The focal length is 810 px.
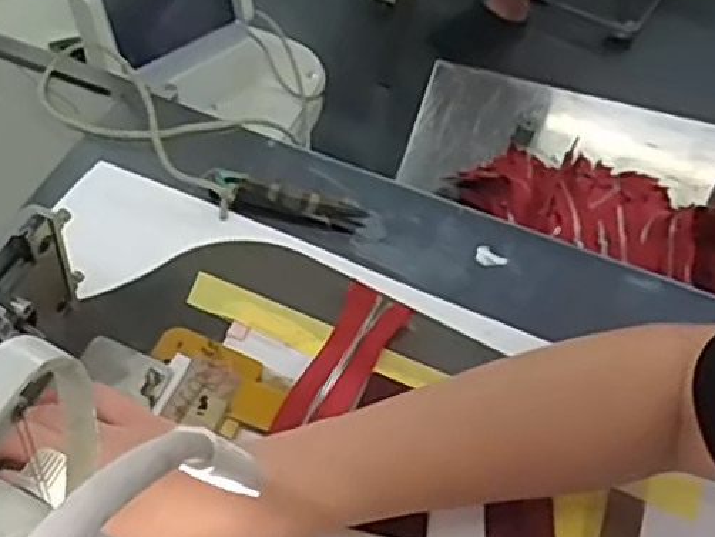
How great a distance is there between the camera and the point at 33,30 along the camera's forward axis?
2.629 ft

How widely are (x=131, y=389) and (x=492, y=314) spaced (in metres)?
0.219

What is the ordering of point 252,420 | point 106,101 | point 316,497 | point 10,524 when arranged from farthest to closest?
point 106,101
point 252,420
point 316,497
point 10,524

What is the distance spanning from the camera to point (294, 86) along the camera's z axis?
2.603 feet

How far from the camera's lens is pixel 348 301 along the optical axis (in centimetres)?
48.8

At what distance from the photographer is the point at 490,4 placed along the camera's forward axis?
215.8 cm

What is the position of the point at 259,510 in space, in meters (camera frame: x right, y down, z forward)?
(-0.043, 0.106, 0.353)

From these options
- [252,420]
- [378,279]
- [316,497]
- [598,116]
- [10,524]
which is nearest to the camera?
[10,524]

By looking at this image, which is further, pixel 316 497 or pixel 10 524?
pixel 316 497

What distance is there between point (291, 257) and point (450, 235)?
0.105 m

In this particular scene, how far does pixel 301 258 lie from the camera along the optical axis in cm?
51.0

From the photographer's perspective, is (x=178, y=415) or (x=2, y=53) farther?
(x=2, y=53)

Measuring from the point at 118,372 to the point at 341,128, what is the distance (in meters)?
1.313

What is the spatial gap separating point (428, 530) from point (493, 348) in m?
0.122

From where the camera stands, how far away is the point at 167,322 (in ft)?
1.539

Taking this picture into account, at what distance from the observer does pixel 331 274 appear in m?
0.503

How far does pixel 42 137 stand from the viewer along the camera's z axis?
1.804 ft

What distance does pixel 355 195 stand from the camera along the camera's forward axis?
542mm

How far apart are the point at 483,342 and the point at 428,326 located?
0.033m

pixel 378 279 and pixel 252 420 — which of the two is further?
pixel 378 279

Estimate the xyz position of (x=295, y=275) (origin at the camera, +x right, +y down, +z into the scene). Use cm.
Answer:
(-3.9, 0.4, 50.0)

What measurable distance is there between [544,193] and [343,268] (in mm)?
404

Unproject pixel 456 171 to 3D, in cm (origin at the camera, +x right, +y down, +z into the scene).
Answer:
(11.1, -11.2, 96.8)
